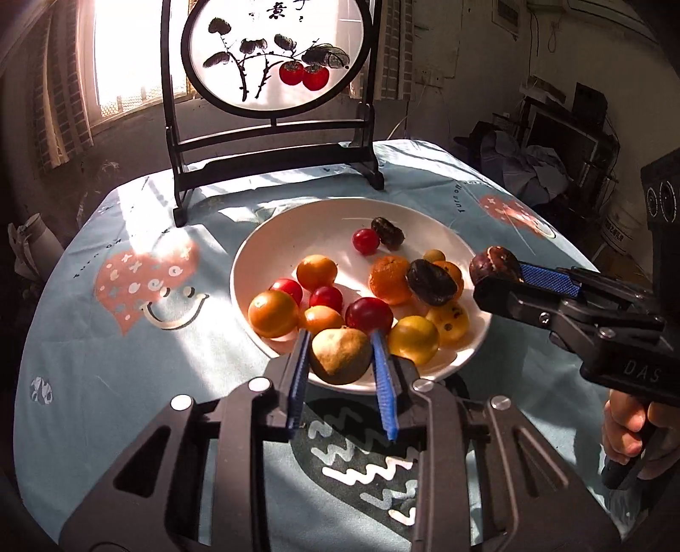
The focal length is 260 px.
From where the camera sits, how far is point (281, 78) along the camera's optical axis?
0.33 m

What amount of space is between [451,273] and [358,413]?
0.495 feet

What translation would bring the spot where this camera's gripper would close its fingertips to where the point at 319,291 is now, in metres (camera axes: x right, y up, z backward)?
(-0.017, 0.016, -0.088)

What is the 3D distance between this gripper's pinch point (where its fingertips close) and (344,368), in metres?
0.03

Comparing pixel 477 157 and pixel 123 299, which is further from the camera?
pixel 477 157

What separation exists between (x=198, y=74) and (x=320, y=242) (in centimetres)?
34.9

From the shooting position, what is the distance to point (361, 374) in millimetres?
107

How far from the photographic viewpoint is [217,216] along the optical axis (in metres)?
0.34

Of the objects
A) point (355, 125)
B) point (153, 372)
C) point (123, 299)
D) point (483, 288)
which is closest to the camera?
point (483, 288)

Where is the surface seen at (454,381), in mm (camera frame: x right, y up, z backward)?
(98, -96, -193)

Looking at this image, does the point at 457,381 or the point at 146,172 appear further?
the point at 146,172

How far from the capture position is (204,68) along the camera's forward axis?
0.28 m

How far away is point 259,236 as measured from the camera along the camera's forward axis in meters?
0.28

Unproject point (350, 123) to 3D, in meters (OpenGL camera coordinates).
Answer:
(0.019, 0.262, -0.418)

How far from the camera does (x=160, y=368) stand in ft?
0.58

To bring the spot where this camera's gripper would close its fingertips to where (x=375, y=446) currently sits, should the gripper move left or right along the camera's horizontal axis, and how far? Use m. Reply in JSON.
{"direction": "right", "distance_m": 0.026}

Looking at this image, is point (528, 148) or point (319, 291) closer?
point (319, 291)

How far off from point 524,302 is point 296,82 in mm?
422

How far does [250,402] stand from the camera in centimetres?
6.8

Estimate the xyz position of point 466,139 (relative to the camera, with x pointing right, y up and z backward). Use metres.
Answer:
(0.653, 0.669, -1.112)

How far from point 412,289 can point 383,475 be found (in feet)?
0.48

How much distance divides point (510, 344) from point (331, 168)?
17.81 inches

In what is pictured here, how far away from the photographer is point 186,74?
0.907 ft

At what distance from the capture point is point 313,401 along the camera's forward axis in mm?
177

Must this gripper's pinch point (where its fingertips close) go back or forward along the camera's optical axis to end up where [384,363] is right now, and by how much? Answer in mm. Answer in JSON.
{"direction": "back", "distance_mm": 37}

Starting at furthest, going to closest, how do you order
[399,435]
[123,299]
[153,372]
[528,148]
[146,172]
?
[528,148]
[146,172]
[123,299]
[153,372]
[399,435]

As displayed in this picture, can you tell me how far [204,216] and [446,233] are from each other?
34.1 cm
